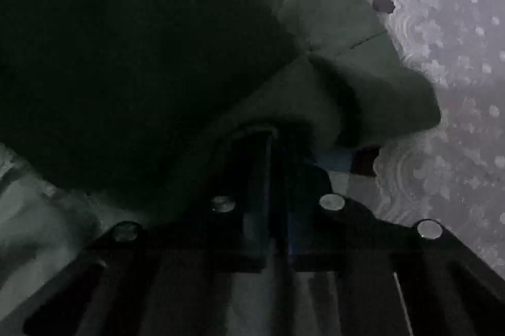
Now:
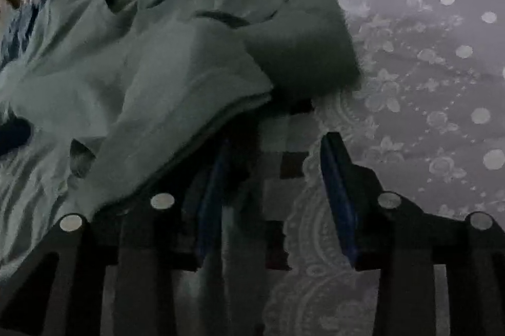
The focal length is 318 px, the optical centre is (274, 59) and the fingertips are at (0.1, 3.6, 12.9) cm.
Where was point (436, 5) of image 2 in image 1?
[485, 112]
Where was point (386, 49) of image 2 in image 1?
[442, 138]
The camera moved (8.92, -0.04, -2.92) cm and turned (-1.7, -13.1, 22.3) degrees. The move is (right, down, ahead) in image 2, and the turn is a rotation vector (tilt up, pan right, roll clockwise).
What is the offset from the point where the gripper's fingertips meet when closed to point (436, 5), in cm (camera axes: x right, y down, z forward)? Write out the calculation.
Match in image 1: (485, 112)
Lens distortion: too large to triangulate
Estimated depth ≈ 17.7 cm
Right of the camera ≈ 10.1 cm
Down from the camera ≈ -3.4 cm
From the fingertips = (right, down, depth) - fingertips = (10.1, -3.4, 17.7) - (0.1, 3.6, 12.9) = (10.0, -7.0, 4.8) cm
Would closing now pinch that exact spot? no
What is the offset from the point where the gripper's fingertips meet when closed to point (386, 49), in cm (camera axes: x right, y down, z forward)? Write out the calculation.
Match in image 1: (442, 138)
Lens distortion: too large to triangulate
Estimated depth ≈ 17.6 cm
Right of the camera ≈ 6.5 cm
Down from the camera ≈ -0.6 cm
From the fingertips = (right, down, depth) - fingertips = (6.5, -0.6, 17.6) - (0.1, 3.6, 12.9) = (6.4, -4.2, 4.7) cm
Would closing now pinch that exact spot? no
